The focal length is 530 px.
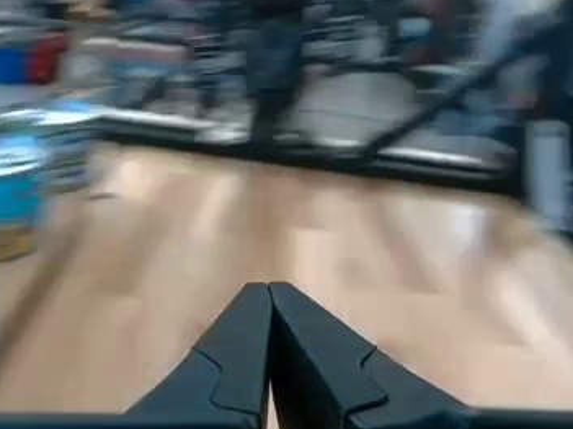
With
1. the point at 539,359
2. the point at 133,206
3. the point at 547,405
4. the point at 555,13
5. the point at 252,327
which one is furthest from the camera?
the point at 555,13

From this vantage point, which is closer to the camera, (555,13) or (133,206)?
(133,206)

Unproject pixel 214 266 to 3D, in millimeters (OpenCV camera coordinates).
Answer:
(-66, 47, 472)

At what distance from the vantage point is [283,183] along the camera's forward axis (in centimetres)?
69.1

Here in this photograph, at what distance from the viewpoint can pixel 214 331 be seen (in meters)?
0.079

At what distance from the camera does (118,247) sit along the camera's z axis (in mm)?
475

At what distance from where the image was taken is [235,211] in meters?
0.587

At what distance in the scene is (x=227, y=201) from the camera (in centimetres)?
60.8

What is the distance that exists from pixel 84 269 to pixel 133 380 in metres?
0.142

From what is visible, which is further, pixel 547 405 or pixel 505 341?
pixel 505 341

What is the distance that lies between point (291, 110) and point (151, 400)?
70.5cm

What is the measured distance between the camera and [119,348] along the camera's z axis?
1.154ft

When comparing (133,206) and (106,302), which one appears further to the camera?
(133,206)

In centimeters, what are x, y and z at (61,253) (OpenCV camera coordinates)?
(-20.1, 3.5, 44.9)

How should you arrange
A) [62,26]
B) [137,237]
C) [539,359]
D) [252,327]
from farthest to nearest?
[62,26] > [137,237] > [539,359] > [252,327]

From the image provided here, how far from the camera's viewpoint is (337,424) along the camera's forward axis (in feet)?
0.209

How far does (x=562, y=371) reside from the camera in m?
0.413

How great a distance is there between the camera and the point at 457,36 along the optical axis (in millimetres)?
3020

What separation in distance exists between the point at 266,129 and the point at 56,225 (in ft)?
1.318

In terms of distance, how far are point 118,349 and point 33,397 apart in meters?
0.065

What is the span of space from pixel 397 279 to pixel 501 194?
346 mm

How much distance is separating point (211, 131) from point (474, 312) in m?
0.461

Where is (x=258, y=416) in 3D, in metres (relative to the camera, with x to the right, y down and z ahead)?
(-0.003, 0.022, 0.057)
